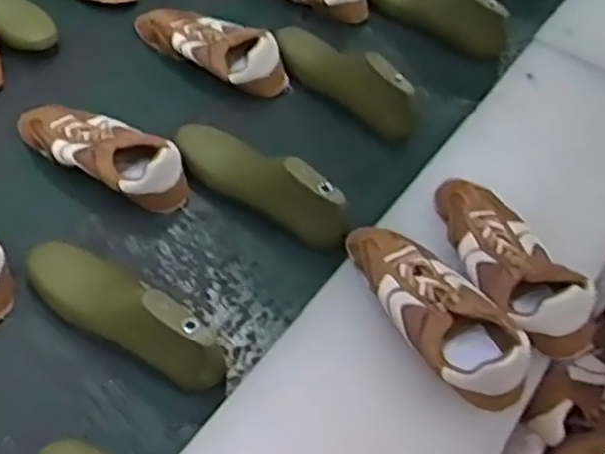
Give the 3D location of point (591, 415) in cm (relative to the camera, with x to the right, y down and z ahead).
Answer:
(40.2, 26.3, 105.1)

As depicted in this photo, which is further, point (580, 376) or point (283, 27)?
point (283, 27)

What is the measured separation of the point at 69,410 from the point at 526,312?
19.68 inches

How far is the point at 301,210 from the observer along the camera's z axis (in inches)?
35.13

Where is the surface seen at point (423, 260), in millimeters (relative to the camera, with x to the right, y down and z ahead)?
(132, 36, 815)

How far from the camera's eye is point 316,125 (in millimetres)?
1090

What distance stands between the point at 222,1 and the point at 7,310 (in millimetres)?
672

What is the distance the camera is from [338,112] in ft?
3.544

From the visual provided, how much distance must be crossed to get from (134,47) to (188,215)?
1.130 feet

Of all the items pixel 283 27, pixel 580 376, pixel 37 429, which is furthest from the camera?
pixel 283 27

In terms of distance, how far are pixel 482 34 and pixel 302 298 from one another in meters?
0.599

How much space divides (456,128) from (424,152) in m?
0.058

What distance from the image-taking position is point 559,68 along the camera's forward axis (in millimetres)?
1141

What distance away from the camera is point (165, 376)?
0.771m

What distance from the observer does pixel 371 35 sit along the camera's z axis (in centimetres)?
118.4

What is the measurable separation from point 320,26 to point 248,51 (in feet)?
0.625

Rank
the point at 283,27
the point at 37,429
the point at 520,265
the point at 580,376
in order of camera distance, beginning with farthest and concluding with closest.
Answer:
the point at 283,27, the point at 580,376, the point at 520,265, the point at 37,429

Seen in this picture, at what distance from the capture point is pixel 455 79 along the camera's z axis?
121.6 centimetres

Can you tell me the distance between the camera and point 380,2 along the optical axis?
1.249 metres

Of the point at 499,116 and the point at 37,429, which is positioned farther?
the point at 499,116

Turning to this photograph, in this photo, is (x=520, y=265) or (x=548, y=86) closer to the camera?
(x=520, y=265)

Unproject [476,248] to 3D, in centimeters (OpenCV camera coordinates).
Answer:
(19.9, 2.5, 85.7)

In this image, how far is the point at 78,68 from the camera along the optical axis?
3.599ft
